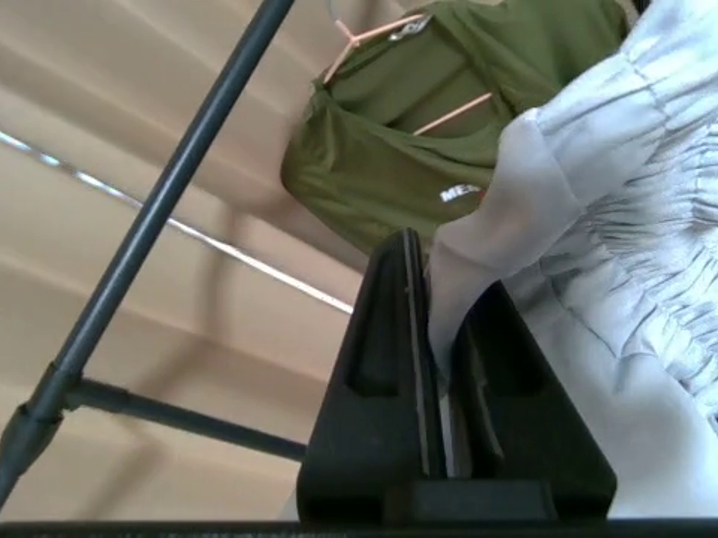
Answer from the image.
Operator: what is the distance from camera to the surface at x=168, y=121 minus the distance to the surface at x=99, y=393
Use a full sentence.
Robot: Seen from the camera, the surface at x=168, y=121 lies further off than the surface at x=99, y=393 by about 0.177 meters.
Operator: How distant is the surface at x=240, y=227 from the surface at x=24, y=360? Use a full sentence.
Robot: The straight-line distance between the surface at x=24, y=360 and the surface at x=240, y=227 is 0.276 meters.
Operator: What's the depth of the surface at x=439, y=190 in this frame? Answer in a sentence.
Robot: The distance from the camera to the surface at x=439, y=190 comes out to 0.653 meters.
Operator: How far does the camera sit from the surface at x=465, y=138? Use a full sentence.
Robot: The surface at x=465, y=138 appears at a camera distance of 0.584 meters.
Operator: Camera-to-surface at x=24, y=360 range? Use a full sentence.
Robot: In camera coordinates, the surface at x=24, y=360 has a depth of 0.560 meters.
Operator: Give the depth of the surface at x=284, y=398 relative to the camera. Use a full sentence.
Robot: Measured from the camera, the surface at x=284, y=398 is 0.769 meters away.
